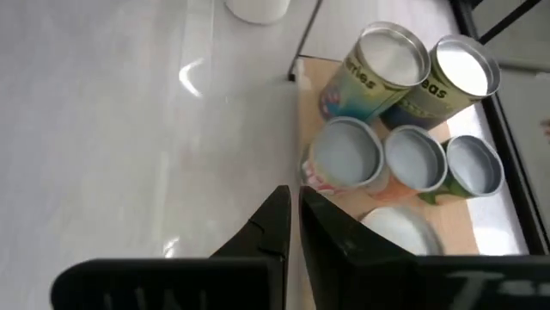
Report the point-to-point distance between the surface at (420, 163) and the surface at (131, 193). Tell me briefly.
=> Looks like 291 mm.
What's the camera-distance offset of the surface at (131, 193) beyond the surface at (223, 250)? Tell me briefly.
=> The surface at (131, 193) is farther by 230 mm.
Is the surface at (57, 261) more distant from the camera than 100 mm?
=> yes
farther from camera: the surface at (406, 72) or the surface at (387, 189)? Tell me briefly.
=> That would be the surface at (387, 189).
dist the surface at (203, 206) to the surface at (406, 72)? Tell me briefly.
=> About 236 mm apart.
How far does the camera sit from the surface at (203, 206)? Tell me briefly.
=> I'd estimate 302 mm.
